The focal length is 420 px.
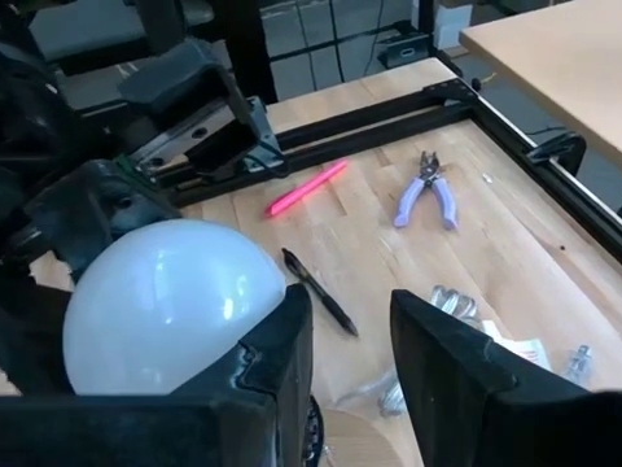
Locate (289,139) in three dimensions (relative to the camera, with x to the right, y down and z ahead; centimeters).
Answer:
(-2.8, -12.2, 54.9)

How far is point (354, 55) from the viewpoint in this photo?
163.9cm

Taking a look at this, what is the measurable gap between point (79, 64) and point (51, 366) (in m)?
0.759

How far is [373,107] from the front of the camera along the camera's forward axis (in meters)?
0.569

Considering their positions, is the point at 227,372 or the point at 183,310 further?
the point at 183,310

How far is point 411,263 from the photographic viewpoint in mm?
418

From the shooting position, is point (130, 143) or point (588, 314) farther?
point (588, 314)

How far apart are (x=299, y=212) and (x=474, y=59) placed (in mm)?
455

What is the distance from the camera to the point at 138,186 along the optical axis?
0.447ft

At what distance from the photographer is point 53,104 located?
0.128 m

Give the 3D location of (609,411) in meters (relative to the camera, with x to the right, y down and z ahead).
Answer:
(0.027, 0.016, 0.037)

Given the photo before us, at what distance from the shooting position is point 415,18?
1545mm

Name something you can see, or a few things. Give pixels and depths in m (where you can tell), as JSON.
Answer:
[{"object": "wooden counter", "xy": [500, 247], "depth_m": 0.414}, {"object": "black pen", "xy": [319, 291]}, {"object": "white lightbulb", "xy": [170, 305], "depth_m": 0.098}, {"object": "pink marker", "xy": [306, 187], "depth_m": 0.498}]

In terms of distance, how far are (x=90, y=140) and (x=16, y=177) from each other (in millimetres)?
24

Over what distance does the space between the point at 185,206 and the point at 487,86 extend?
1.652 ft

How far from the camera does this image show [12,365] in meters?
0.121

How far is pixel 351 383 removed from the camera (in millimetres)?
354

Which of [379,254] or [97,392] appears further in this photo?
[379,254]
